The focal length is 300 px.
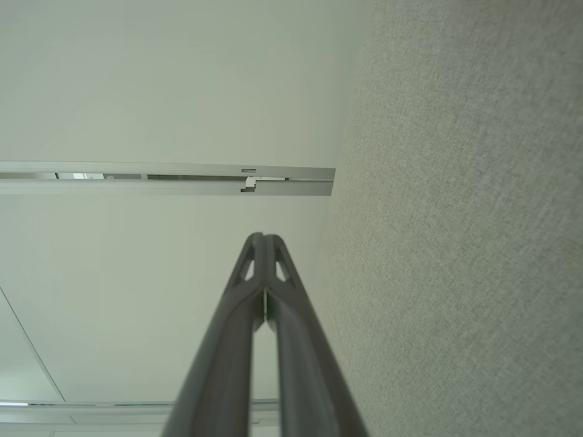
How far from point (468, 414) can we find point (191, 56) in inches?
20.06

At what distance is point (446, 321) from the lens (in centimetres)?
19.6

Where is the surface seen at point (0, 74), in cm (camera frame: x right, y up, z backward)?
(-45.2, 22.7, -39.9)

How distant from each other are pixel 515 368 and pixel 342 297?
23.5 centimetres

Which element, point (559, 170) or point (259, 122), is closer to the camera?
point (559, 170)

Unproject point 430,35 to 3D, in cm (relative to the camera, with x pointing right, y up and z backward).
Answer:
(9.5, 12.6, -21.3)

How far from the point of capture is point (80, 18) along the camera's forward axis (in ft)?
1.287

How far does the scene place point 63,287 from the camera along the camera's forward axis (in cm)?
61.8

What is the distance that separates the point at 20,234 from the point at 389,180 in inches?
27.50

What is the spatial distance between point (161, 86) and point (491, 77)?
1.418 feet

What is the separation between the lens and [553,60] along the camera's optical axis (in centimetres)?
13.3

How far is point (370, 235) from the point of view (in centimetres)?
29.8

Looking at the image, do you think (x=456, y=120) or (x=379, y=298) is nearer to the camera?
(x=456, y=120)

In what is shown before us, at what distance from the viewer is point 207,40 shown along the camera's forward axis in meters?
0.436

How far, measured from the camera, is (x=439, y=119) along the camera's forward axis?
0.668 ft

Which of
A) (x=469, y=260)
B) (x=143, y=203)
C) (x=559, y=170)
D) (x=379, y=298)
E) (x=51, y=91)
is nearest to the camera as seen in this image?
(x=559, y=170)

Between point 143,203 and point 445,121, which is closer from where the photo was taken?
point 445,121

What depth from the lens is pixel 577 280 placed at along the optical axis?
0.412ft

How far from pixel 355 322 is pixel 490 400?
174mm

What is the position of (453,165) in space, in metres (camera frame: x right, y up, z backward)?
(0.097, 0.032, -0.191)

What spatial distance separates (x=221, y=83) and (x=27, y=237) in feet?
1.662

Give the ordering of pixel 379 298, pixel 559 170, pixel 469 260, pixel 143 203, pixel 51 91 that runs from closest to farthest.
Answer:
pixel 559 170
pixel 469 260
pixel 379 298
pixel 51 91
pixel 143 203

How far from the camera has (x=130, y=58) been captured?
419mm
